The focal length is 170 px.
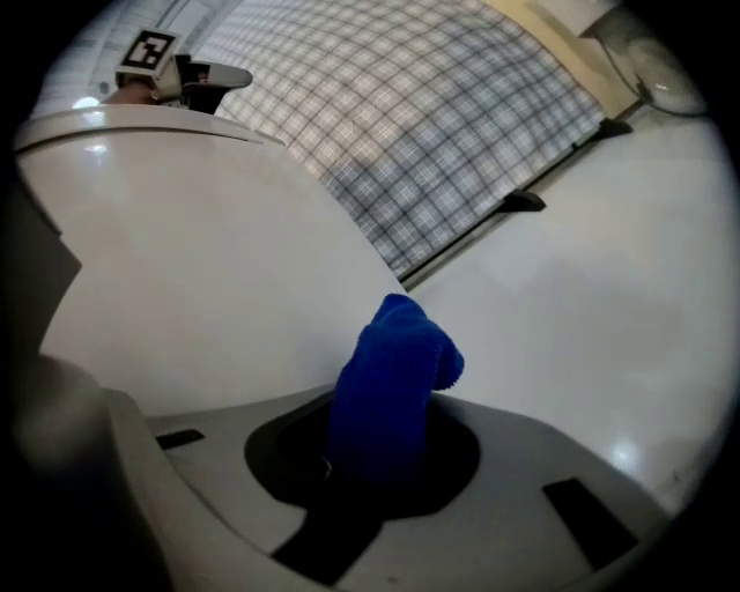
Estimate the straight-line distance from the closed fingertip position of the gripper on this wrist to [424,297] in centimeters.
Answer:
36.7

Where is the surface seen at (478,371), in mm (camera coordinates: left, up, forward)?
(-176, -123, 247)

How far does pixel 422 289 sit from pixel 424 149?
0.36 meters

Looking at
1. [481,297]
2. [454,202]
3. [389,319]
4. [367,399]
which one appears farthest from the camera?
[454,202]

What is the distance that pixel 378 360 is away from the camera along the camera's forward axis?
7.3 cm

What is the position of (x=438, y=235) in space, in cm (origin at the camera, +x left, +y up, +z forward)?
(-17.7, 16.0, 42.3)

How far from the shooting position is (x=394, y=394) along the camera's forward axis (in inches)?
2.61

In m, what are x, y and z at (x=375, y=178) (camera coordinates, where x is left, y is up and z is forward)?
(-0.011, 0.305, 0.400)

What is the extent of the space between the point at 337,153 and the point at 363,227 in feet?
0.71

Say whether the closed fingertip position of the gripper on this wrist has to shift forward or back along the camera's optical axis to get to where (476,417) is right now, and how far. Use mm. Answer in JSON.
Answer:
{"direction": "back", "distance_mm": 51}

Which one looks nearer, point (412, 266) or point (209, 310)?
point (209, 310)

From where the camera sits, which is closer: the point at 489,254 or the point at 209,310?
the point at 209,310

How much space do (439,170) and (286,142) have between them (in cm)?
43.8

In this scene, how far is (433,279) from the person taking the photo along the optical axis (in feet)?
1.52

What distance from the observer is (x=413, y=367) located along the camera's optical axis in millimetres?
71

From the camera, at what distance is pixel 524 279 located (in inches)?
10.48

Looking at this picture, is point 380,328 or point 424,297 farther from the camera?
point 424,297

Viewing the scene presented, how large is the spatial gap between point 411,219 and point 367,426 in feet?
1.50

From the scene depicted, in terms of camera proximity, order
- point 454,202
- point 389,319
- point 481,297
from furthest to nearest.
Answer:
point 454,202 → point 481,297 → point 389,319

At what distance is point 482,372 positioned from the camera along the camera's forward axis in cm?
24.1

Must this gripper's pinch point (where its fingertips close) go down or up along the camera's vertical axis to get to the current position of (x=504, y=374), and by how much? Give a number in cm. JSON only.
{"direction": "down", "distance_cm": 6.6}

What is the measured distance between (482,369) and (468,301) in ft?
0.47

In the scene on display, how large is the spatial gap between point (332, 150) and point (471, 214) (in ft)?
1.31

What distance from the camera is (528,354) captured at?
0.20m

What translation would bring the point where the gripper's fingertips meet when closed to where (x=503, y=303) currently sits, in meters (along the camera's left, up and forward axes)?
(-0.252, 0.041, 0.171)

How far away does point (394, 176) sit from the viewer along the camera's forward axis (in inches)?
15.33

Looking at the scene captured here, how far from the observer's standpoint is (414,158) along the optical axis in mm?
360
